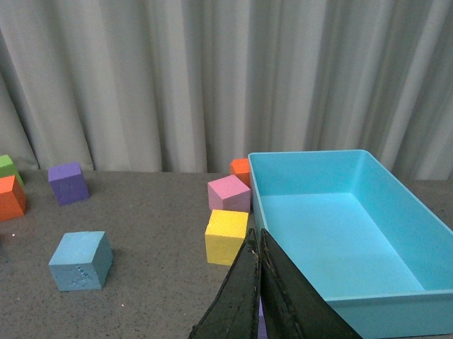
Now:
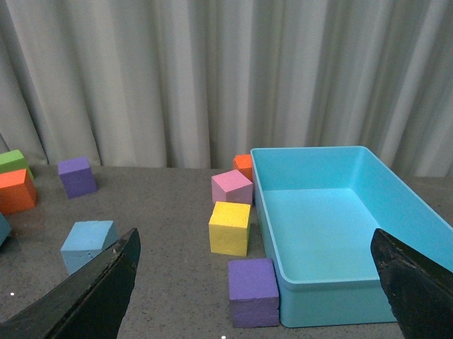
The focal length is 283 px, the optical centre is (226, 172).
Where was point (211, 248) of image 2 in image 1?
[208, 258]
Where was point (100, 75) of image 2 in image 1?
[92, 77]
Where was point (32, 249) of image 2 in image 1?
[20, 261]
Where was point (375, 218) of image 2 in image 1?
[376, 223]
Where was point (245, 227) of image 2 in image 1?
[242, 237]
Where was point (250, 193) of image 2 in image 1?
[248, 200]
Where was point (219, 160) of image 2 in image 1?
[216, 163]
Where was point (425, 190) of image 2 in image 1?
[427, 193]
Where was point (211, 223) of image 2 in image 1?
[207, 233]
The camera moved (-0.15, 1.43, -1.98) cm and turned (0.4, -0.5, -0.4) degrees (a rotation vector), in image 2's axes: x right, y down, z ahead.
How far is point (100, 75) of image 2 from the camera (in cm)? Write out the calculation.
Same point in image 1: (92, 77)
Lens distortion: small
Without the rotation = (92, 77) rotated by (-0.4, 0.5, 0.4) degrees = (96, 79)
Disparity in x = 96 − 100 = -4 px, too small to triangulate
Estimated depth ≈ 62.5 cm
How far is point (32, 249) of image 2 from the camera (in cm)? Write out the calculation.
Same point in image 1: (20, 261)
Lens distortion: small
Without the rotation = (20, 261) rotated by (-0.4, 0.5, 0.4) degrees = (23, 261)
Disparity in y = 261 − 249 = 12 px
Pixels from centre = 261 − 172 = 89 px
Depth = (focal length × move down − pixels from centre × move ahead) / disparity = (283 × 1.43 − 89 × (-1.98)) / 12 = (404.69 − (-176.22)) / 12 = 580.91 / 12 = 48.4 cm
